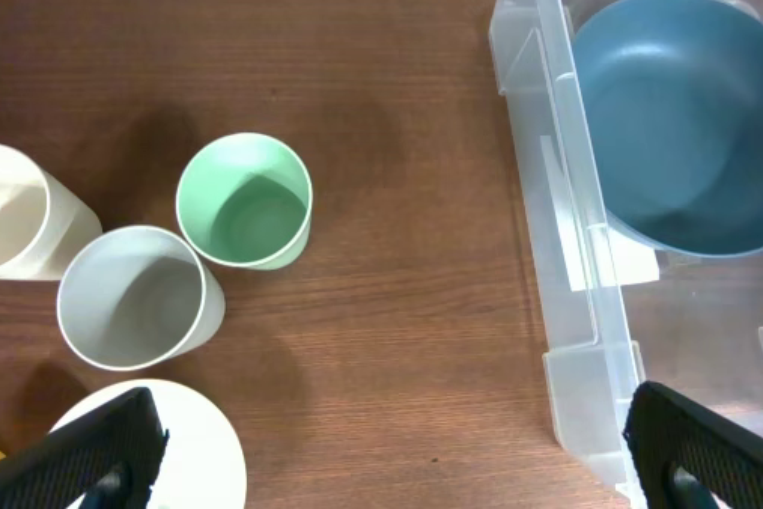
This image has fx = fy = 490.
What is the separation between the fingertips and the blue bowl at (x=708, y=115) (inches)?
16.4 inches
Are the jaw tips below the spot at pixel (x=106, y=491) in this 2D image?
no
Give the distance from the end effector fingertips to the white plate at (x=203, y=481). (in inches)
10.7 inches
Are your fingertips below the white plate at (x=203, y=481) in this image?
no
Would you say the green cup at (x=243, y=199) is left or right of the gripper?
left
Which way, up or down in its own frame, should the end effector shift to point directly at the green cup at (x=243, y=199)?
down
